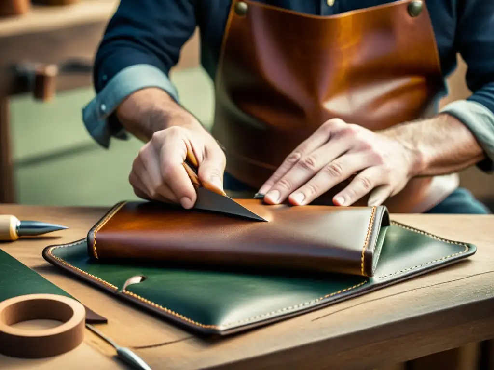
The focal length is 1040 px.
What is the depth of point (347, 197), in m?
1.12
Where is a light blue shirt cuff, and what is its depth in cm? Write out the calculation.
Location: (119, 95)
Edge pixels: (86, 127), (157, 68)
Apparent size = √((157 - 86)² + (127 - 68)²) = 92 px
Real size ≈ 12.3 cm
Distance from the camera = focal length · real size / apparent size = 1040 · 12.3 / 92 = 139.0 cm
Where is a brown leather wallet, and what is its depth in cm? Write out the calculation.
Location: (245, 236)
Edge pixels: (89, 233), (381, 239)
Apparent size = √((381 - 89)² + (239 - 233)²) = 292 px
Real size ≈ 27.6 cm
Distance from the camera = focal length · real size / apparent size = 1040 · 27.6 / 292 = 98.3 cm
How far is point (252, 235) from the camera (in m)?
0.98
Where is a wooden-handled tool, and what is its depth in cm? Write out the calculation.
Location: (214, 194)
Edge pixels: (183, 163), (265, 221)
Apparent size = √((265 - 183)² + (221 - 163)²) = 100 px
Real size ≈ 10.1 cm
Distance from the camera = focal length · real size / apparent size = 1040 · 10.1 / 100 = 105.0 cm
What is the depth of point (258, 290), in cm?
92.1
